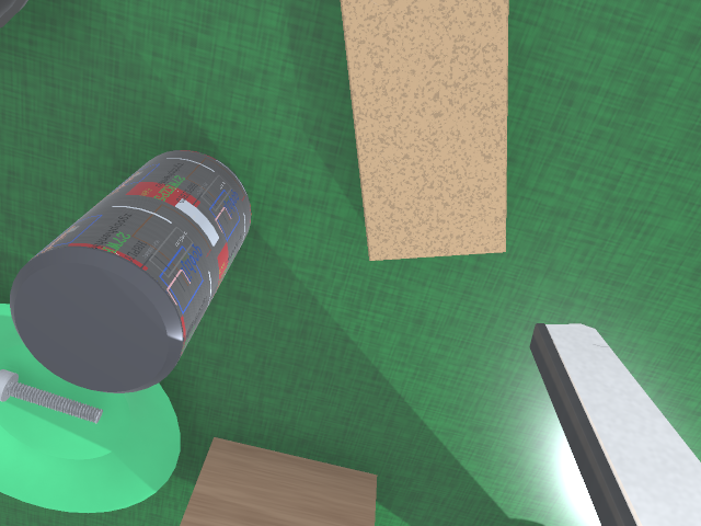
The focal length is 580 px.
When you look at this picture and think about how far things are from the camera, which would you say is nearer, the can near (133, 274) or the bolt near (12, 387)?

The can.

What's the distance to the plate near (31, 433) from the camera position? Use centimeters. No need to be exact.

41 cm.

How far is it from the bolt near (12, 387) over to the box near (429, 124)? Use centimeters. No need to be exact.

31 cm.

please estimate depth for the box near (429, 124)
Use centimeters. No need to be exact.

26 cm.

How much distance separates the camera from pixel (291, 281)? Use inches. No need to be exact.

13 in.

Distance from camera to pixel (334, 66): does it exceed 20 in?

No.

